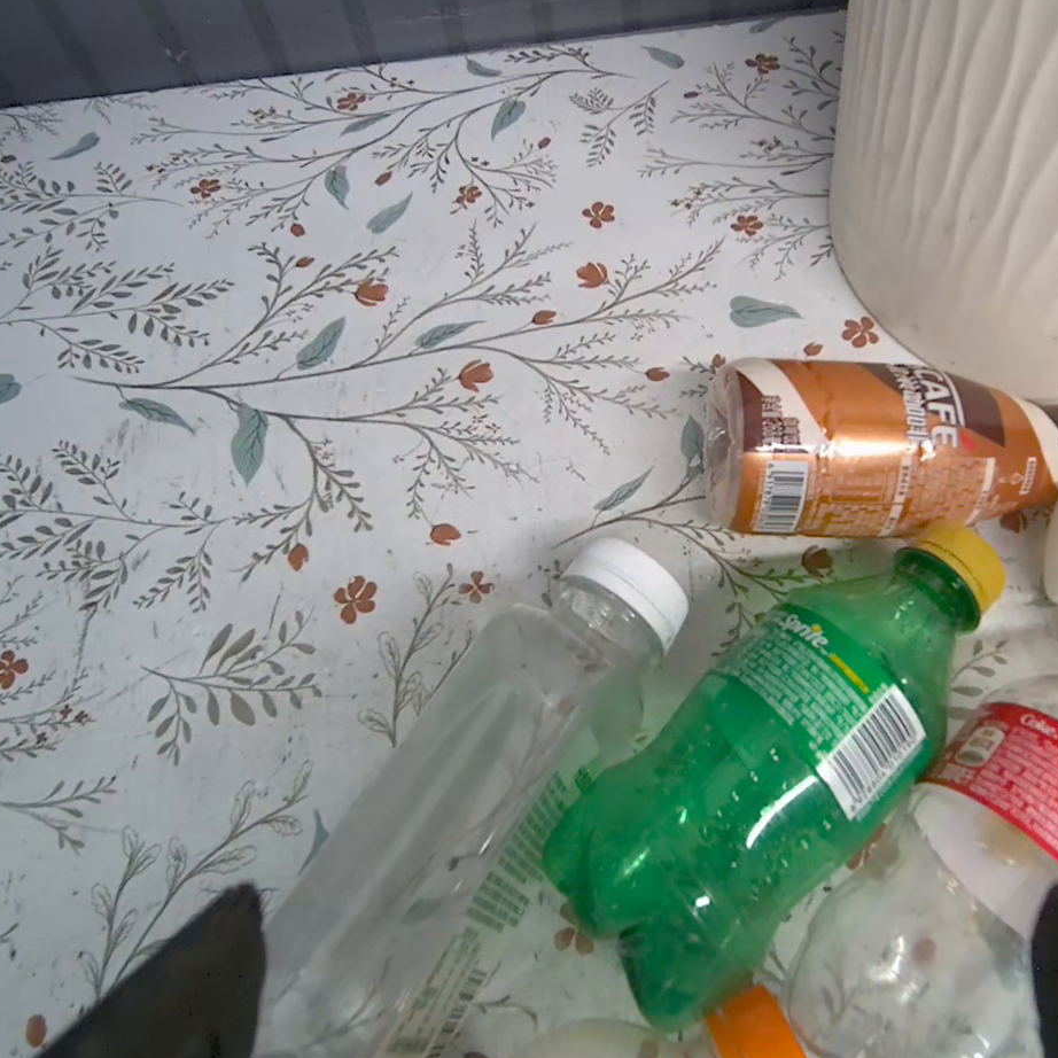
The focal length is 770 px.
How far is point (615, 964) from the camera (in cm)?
22.9
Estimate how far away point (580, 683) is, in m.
0.210
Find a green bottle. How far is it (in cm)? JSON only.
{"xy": [699, 839], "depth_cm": 19.4}
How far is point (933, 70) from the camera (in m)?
0.248
